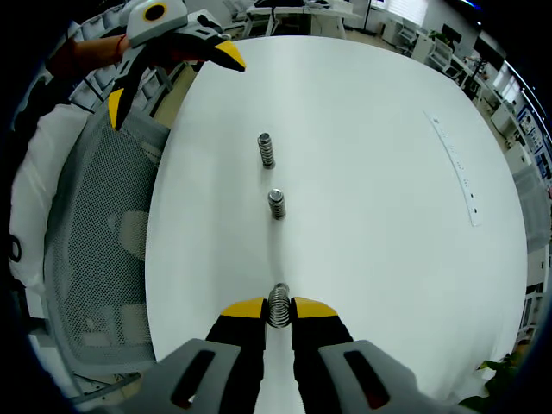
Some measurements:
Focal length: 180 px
1. Find the depth of the loose spring at (278, 305). No need to be exact. Write numbers in words.
Ten centimetres
2. Tell me how far into the scene the fitted spring at (266, 153) sits, measured from the camera. No need to be exact. Write numbers in words.
Twenty-one centimetres
3. How far back from point (402, 223) is point (216, 101) along the optical axis? No need to be exact. Write numbers in words.
Nine centimetres
4. depth of point (385, 260)
No need to be exact. Write numbers in words.
Twenty centimetres
